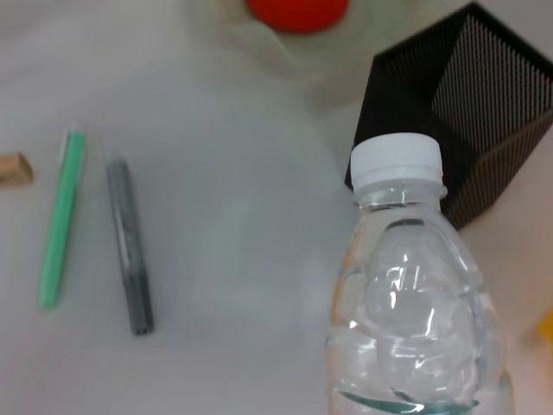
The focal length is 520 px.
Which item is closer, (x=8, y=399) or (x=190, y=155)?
(x=8, y=399)

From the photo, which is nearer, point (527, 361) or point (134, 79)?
point (527, 361)

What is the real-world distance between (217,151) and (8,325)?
16.4 centimetres

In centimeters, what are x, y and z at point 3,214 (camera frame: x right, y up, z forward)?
(-17.6, -0.4, 33.3)

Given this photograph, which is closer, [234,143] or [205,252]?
[205,252]

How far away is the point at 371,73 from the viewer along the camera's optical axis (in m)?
0.260

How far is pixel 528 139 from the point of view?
0.852 ft

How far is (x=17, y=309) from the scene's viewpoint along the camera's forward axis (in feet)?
0.998

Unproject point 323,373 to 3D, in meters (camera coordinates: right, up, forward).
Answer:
(0.023, -0.091, 0.290)

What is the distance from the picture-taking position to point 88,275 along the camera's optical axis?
315mm

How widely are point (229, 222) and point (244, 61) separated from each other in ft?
0.452

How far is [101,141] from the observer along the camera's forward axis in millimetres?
362

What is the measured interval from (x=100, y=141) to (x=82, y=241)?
7.6cm

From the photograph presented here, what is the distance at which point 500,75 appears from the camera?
0.923 feet

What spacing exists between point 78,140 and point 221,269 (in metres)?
0.130

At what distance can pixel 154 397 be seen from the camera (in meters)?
0.282

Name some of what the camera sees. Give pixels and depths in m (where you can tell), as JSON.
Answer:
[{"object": "bottle", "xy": [405, 286]}, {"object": "pen holder", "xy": [483, 130], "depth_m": 0.307}]

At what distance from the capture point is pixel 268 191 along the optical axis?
34.5 centimetres
